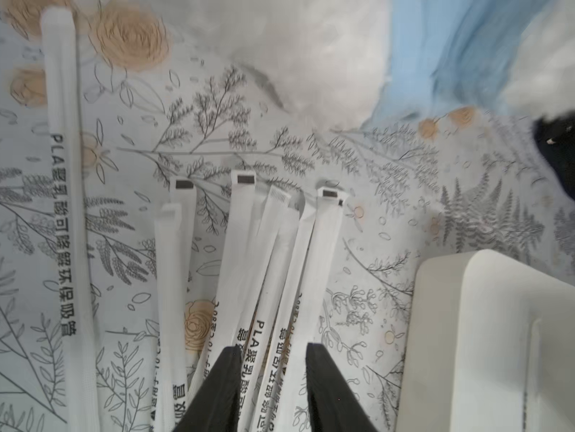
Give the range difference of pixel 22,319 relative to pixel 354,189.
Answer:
-8 centimeters
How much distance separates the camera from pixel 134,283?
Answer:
12 centimeters
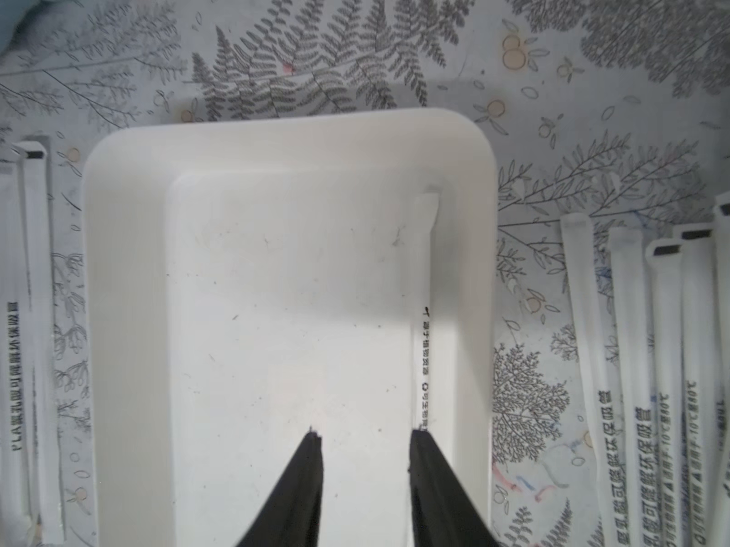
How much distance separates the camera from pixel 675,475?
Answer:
15 centimeters
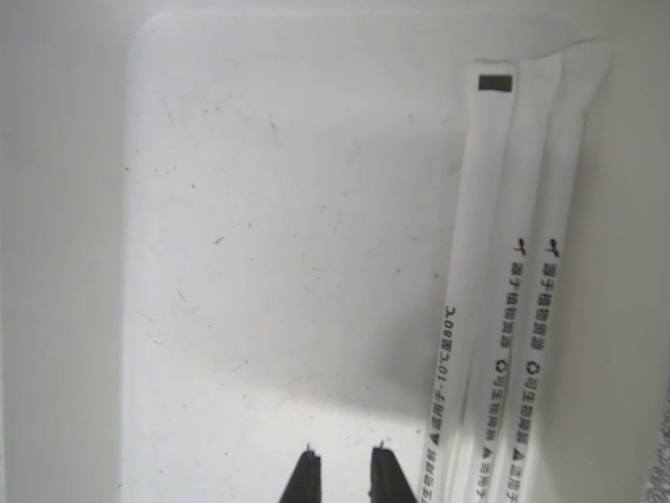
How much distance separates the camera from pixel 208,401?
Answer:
14 centimeters
